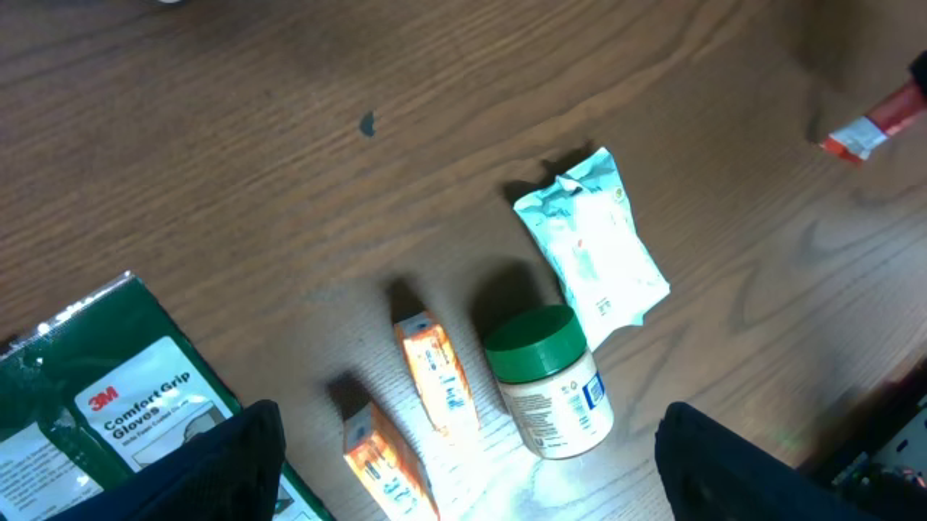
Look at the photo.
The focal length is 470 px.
If the teal pack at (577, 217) stays put and the green package is nudged so they touch, which way is the green package nudged, left or right, as the camera sees it?
right
To approach the teal pack from its side facing toward the gripper, should you come in from the left or right, in the camera's view?
left
Trimming the picture strip by strip from its top, does the green-lidded jar survive longer than the teal pack?
yes
From the camera's view, the space between the green-lidded jar and the green package lies on which side of the green package, left or right?
right
As the wrist camera sees it, which direction, left or right, takes the gripper away from contact with the green-lidded jar?
left
